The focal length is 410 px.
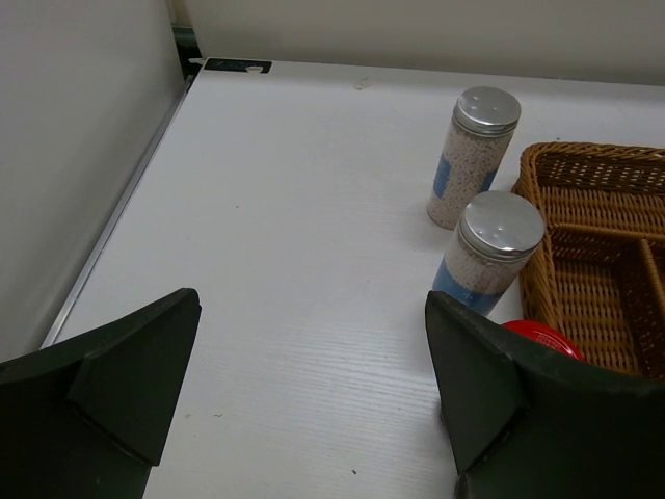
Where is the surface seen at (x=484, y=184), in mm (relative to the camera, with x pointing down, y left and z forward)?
(-70, -163, 415)

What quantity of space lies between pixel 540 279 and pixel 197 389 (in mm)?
330

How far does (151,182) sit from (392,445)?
420 mm

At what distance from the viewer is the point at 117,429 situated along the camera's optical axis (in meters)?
0.094

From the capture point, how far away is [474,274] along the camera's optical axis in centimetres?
31.0

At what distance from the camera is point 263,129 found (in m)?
0.578

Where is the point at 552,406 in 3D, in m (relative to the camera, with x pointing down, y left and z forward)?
(0.025, -0.037, 0.065)

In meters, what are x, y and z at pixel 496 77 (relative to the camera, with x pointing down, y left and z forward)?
(-0.278, -0.271, 0.638)

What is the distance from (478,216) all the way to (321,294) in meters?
0.190

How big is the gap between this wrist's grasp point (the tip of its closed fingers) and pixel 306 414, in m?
0.247

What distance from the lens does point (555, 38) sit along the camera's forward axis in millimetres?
600

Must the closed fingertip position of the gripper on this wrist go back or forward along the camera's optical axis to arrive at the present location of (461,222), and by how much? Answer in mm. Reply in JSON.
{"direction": "forward", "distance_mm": 151}

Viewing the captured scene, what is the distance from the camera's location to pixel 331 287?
0.433 meters

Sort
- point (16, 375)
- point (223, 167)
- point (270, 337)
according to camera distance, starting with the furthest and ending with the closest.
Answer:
point (223, 167) → point (270, 337) → point (16, 375)

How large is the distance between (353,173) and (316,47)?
0.908ft

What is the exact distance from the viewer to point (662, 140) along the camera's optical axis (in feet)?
1.802

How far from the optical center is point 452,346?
0.116 metres

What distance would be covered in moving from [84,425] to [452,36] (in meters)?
0.695

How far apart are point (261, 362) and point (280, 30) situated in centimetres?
53.1

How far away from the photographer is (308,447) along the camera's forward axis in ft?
1.138

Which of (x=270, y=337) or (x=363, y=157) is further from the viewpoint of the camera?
(x=363, y=157)

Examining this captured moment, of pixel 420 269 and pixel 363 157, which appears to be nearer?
pixel 420 269

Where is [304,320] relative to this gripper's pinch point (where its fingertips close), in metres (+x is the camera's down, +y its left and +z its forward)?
(0.051, 0.015, 0.263)

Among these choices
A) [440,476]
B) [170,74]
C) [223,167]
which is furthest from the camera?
[170,74]

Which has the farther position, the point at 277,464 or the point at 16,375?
the point at 277,464

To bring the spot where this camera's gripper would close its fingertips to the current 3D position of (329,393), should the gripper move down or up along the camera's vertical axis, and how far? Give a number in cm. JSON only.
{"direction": "down", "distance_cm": 11.1}

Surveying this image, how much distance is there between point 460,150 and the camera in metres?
0.384
